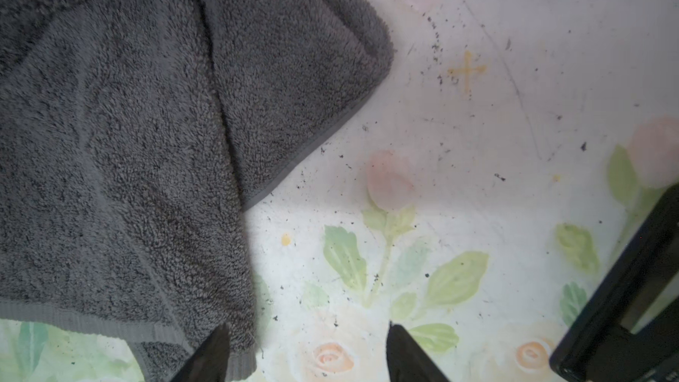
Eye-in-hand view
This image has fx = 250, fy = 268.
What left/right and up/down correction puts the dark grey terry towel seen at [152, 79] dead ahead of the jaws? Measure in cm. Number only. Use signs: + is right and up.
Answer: (-9.6, +7.6)
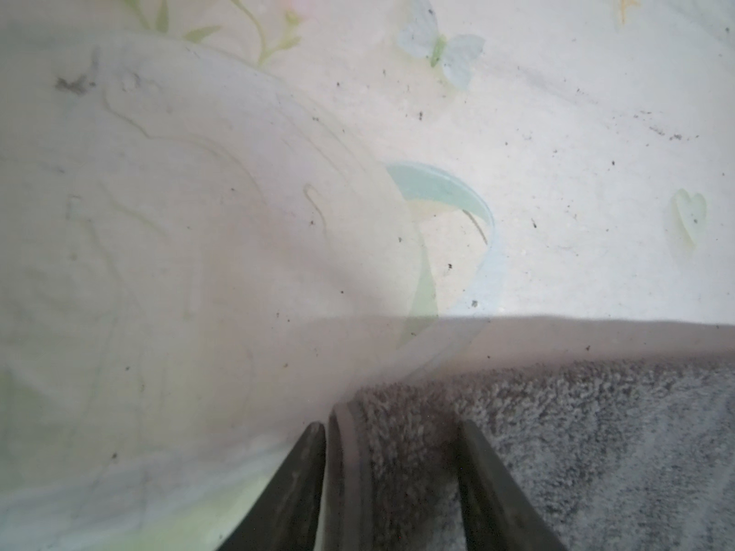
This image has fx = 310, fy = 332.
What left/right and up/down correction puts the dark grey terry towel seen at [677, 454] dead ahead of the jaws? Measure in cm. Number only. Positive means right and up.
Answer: (+14.1, -5.8)
